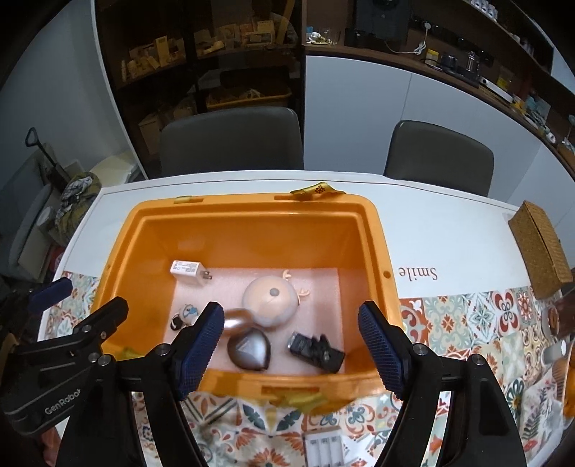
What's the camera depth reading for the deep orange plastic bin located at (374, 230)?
20.7 cm
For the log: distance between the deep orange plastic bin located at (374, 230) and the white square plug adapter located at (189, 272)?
24.7 cm
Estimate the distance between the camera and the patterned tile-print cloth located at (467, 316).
28.6 cm
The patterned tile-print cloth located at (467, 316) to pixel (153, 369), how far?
43.5 cm
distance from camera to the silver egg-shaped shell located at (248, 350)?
24.1 cm
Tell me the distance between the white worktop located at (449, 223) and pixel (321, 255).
33.7 cm
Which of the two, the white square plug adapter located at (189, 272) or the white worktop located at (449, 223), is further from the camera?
the white worktop
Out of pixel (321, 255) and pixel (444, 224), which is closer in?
pixel (321, 255)
